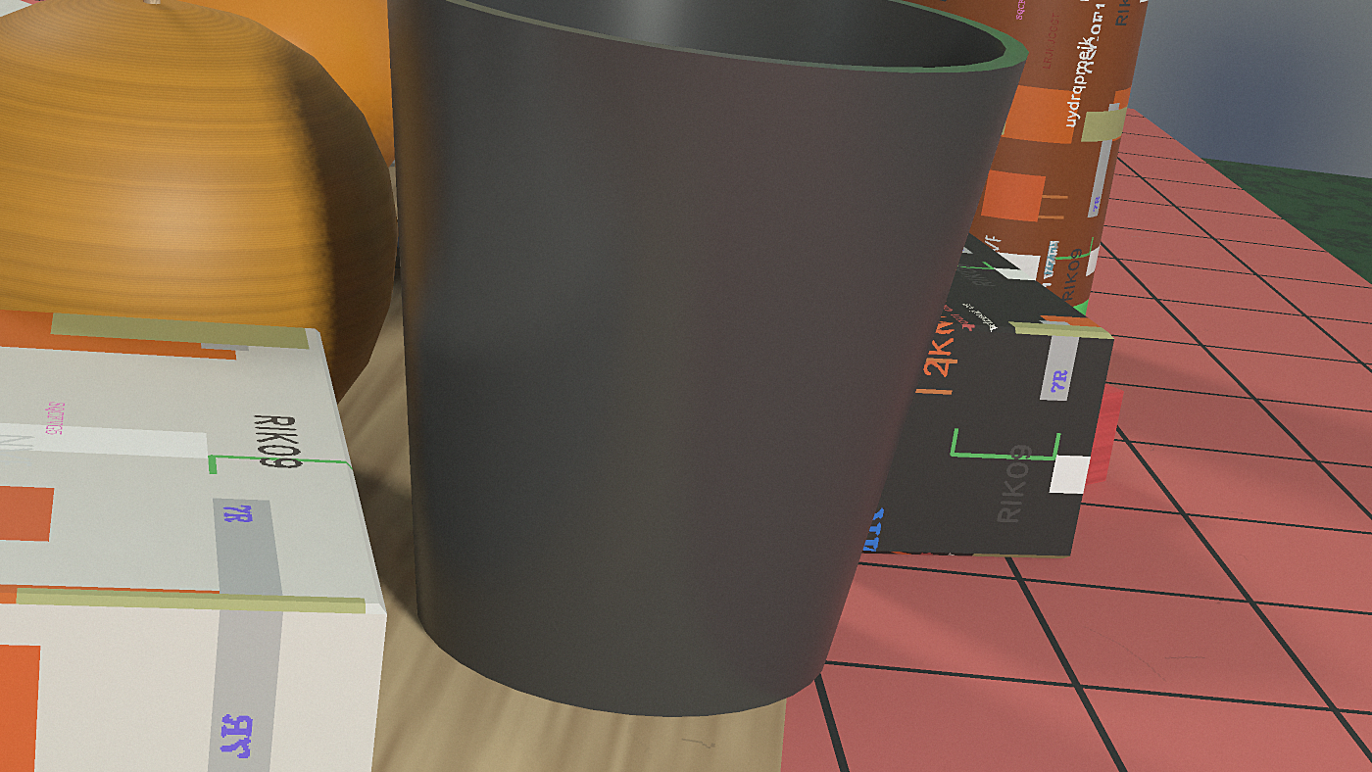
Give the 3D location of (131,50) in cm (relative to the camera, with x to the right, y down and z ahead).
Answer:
(-7.9, -4.8, 31.2)

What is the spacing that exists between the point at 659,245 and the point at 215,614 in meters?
0.073

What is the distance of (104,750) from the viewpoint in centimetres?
21.9

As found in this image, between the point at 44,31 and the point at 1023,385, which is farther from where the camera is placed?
the point at 1023,385

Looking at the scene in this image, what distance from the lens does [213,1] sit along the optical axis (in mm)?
463

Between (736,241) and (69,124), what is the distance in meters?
0.102

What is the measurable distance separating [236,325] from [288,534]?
2.90 inches

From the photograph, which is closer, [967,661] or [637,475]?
[637,475]

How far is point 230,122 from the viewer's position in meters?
0.310

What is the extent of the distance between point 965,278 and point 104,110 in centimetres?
14.9

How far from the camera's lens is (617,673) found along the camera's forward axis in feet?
0.943

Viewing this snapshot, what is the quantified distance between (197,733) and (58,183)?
10.8 centimetres

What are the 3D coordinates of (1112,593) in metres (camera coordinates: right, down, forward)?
(0.069, 0.034, 0.356)

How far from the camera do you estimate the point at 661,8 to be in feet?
1.081

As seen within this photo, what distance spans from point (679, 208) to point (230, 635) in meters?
0.076

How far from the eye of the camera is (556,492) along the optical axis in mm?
278

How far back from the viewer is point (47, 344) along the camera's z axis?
284 millimetres

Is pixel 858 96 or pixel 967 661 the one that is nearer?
pixel 858 96

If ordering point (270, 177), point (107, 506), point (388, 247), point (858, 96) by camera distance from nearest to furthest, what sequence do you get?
1. point (107, 506)
2. point (858, 96)
3. point (270, 177)
4. point (388, 247)

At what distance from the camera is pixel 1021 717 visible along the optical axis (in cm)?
30.6

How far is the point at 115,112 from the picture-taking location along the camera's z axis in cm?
30.4

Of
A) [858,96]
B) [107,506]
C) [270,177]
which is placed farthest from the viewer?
[270,177]

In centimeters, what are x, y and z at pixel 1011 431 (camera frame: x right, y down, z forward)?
(5.3, 0.7, 35.6)
